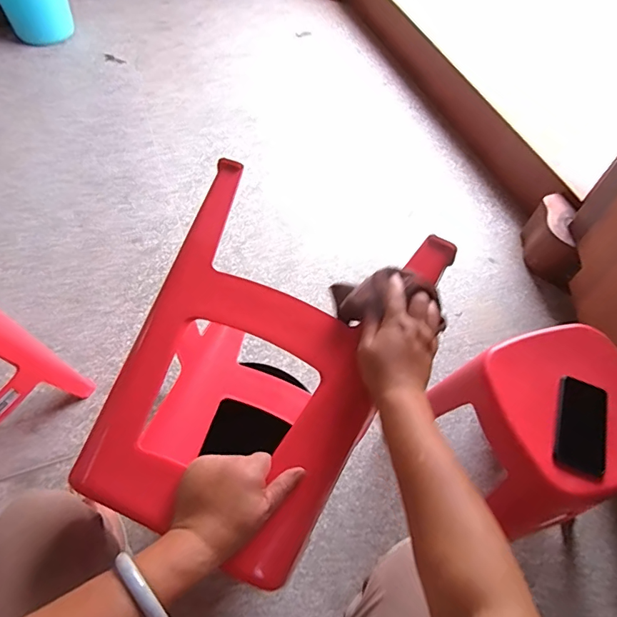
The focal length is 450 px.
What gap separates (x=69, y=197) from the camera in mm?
1545

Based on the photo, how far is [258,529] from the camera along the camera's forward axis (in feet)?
1.50

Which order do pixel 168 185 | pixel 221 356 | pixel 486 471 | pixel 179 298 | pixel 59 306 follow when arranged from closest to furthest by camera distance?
pixel 179 298 < pixel 221 356 < pixel 486 471 < pixel 59 306 < pixel 168 185

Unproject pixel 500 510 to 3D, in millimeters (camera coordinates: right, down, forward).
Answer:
(330, 349, 782)

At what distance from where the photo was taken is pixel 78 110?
5.906ft

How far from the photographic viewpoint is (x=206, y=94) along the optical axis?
1892mm

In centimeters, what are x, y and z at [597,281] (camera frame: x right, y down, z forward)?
(81.4, -7.5, 127.8)

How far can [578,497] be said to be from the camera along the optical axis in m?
0.73

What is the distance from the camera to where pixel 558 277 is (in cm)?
148.7

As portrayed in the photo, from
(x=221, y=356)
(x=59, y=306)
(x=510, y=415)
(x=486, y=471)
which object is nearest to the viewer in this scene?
(x=510, y=415)

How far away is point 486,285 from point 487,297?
48 mm

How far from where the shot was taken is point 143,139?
1.74 meters

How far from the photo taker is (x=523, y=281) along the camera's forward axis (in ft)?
4.93

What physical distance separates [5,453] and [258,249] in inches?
34.77

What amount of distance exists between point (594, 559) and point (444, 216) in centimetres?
109.8

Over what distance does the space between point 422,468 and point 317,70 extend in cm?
202.5

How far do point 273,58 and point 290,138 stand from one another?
560 millimetres

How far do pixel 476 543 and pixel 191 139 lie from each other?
1749 millimetres

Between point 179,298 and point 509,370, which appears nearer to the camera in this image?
point 179,298

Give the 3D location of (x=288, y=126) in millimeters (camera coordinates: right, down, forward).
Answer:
(-78, -728, 1811)

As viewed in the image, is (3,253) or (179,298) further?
(3,253)

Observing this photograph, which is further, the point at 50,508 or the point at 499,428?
the point at 499,428

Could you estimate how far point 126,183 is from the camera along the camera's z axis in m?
1.61
